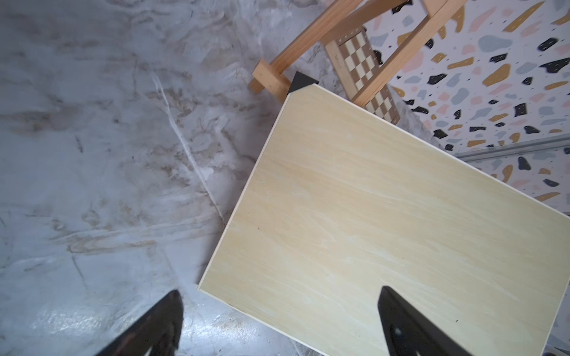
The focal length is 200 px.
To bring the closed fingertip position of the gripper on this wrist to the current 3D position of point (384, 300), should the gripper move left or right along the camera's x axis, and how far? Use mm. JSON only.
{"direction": "right", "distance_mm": 46}

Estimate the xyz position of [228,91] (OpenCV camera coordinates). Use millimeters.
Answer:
(-83, -130, 306)

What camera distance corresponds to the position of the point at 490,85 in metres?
0.530

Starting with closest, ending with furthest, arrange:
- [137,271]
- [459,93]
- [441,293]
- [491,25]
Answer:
[137,271] < [441,293] < [491,25] < [459,93]

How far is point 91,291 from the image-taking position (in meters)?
0.208

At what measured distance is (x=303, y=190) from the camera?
9.53 inches

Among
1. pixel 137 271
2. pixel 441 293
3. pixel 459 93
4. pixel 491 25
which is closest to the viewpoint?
pixel 137 271

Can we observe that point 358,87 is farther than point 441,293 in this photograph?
Yes

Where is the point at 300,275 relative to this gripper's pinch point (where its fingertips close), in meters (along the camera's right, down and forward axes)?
(0.021, 0.053, 0.143)

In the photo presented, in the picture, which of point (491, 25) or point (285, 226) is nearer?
point (285, 226)

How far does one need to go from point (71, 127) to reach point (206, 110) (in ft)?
0.469

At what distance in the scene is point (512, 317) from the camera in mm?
263

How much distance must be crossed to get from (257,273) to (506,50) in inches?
27.16

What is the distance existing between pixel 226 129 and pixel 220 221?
0.127 m

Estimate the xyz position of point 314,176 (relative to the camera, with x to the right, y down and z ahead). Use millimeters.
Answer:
(39, -7, 244)

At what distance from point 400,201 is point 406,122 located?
1.523ft

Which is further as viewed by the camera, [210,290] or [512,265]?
[512,265]

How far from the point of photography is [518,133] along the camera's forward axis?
63.6 centimetres

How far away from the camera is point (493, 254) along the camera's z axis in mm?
263

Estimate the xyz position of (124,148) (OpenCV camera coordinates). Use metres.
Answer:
(-0.184, -0.037, 0.232)

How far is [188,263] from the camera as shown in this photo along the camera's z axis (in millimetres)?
258

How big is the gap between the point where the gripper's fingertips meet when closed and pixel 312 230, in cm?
15.0

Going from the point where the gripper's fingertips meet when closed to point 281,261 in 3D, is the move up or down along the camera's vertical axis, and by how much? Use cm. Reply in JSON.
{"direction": "down", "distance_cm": 3.7}

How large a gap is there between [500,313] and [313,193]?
0.289 m

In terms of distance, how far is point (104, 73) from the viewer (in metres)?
0.227

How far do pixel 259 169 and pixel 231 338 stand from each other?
8.93 inches

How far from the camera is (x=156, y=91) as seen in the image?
0.832 feet
